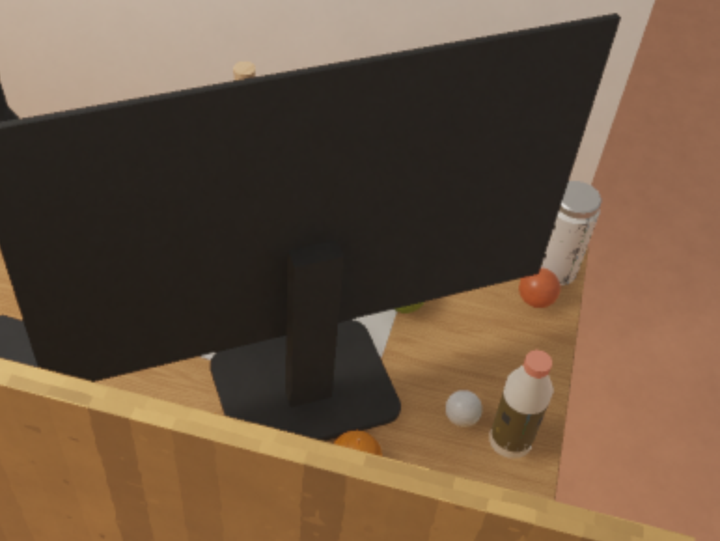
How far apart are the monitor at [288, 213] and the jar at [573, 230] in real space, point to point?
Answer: 0.479 m
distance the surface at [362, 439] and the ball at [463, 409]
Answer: 0.140 m
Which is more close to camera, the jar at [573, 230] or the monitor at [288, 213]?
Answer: the monitor
